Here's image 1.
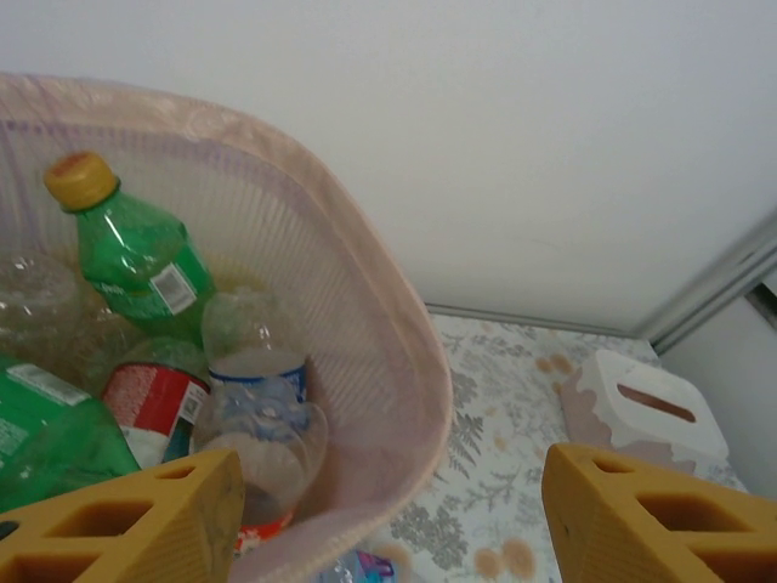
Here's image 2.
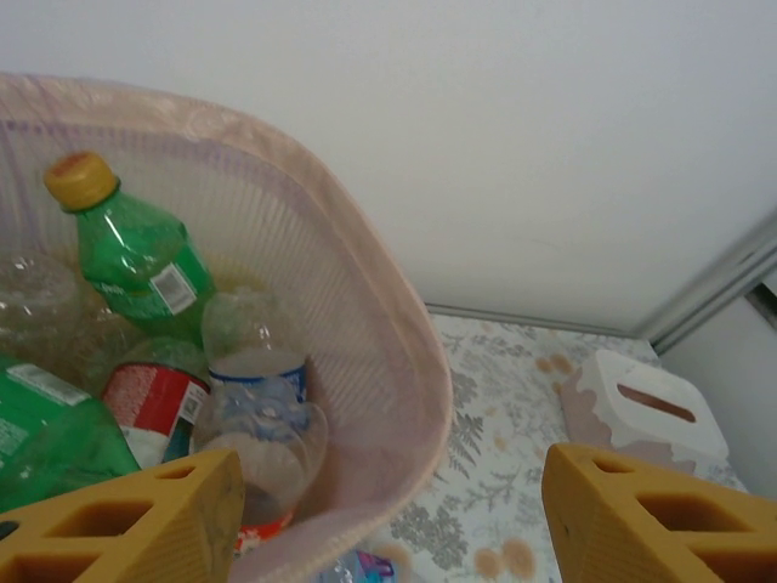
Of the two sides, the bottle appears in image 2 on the left.
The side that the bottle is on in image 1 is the left.
